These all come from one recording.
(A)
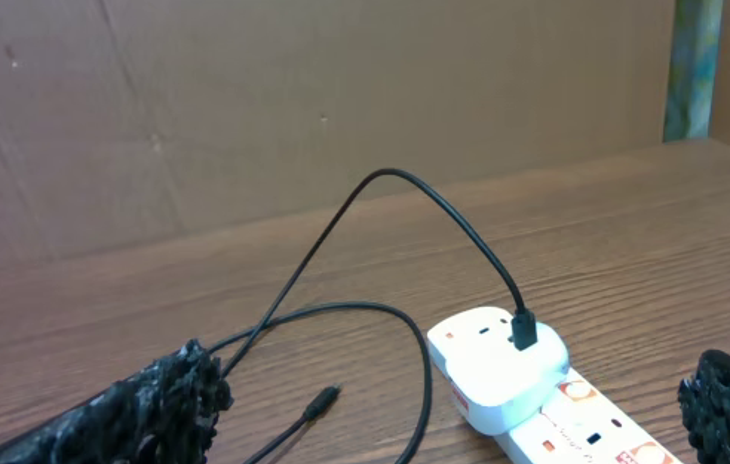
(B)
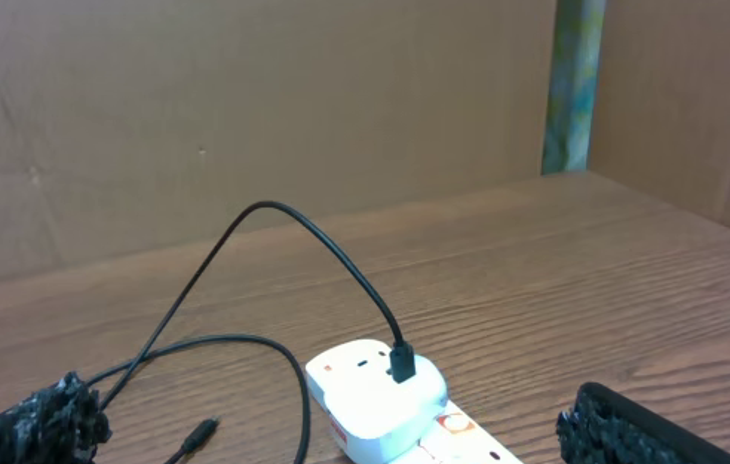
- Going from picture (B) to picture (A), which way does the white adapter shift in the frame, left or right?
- Right
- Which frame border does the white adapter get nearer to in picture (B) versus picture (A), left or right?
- Left
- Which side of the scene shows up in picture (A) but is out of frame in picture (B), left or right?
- Left
